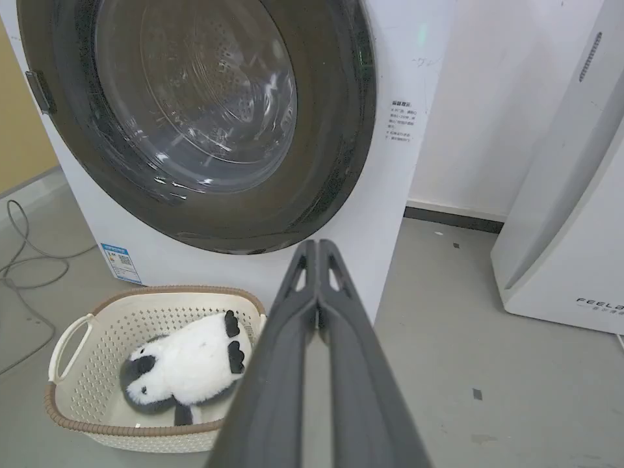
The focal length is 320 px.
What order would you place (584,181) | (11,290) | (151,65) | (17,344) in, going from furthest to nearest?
1. (11,290)
2. (17,344)
3. (584,181)
4. (151,65)

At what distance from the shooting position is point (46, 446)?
495 mm

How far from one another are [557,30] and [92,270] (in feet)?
4.039

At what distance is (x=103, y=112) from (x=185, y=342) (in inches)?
15.04

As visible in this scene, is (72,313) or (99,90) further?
(72,313)

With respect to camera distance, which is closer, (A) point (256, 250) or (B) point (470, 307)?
(A) point (256, 250)

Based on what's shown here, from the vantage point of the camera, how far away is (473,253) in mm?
916

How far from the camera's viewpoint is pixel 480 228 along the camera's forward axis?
3.237 ft

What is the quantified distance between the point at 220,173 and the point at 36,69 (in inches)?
11.16

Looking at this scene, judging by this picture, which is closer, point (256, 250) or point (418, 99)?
point (418, 99)

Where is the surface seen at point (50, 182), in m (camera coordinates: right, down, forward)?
(-0.920, -0.182, 1.099)

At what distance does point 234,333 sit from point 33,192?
1.004m

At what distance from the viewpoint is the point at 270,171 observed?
471mm

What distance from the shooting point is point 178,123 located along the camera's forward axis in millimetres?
512

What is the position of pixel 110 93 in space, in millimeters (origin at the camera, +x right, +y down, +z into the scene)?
(-304, -212, 473)

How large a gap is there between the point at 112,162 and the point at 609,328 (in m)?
1.034

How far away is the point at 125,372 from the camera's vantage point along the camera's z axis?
52.0 centimetres

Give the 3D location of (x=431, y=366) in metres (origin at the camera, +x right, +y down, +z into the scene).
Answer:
(0.240, 0.266, 0.638)

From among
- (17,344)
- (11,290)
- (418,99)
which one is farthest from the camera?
(11,290)

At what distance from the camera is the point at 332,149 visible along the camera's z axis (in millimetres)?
380

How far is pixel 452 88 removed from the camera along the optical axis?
784mm

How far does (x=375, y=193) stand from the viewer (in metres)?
0.439

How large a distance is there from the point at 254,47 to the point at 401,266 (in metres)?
0.650
